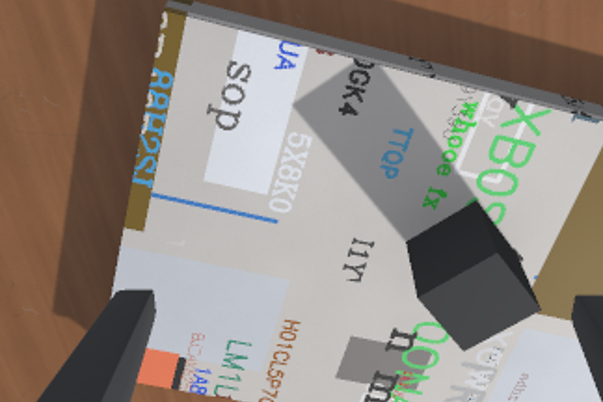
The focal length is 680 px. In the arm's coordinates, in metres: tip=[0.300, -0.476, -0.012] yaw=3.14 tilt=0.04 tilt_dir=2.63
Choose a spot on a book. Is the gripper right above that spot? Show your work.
Book: at (376, 159)
Where the gripper would land: (346, 130)
Error right in the picture ≈ 0.010 m
Error up in the picture ≈ -0.010 m
Picture right, in the arm's axes = (cos(yaw), sin(yaw)) = (cos(3.14), sin(3.14)) = (-1.000, 0.002)
Picture up, in the arm's axes = (-sin(yaw), cos(yaw)) = (-0.002, -1.000)
Move = error right × picture right + error up × picture up = 0.010 × (-1.000, 0.002) + (-0.010) × (-0.002, -1.000) = (-0.010, 0.010) m
Target = tip + move = (0.300, -0.476) + (-0.010, 0.010) = (0.290, -0.466) m
Distance to move = √((-0.010)² + 0.010²) = 0.014 m
Lined up (within 0.02 m)? 0.014 < 0.02, so yes
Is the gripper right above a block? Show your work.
Block: at (469, 278)
Where the gripper would land: (346, 130)
Error right in the picture ≈ 0.035 m
Error up in the picture ≈ -0.034 m
Picture right, in the arm's axes = (cos(yaw), sin(yaw)) = (cos(3.14), sin(3.14)) = (-1.000, 0.002)
Picture up, in the arm's axes = (-sin(yaw), cos(yaw)) = (-0.002, -1.000)
Move = error right × picture right + error up × picture up = 0.035 × (-1.000, 0.002) + (-0.034) × (-0.002, -1.000) = (-0.035, 0.034) m
Target = tip + move = (0.300, -0.476) + (-0.035, 0.034) = (0.265, -0.442) m
Distance to move = √((-0.035)² + 0.034²) = 0.049 m
Lined up (within 0.02 m)? 0.049 ≥ 0.02, so no
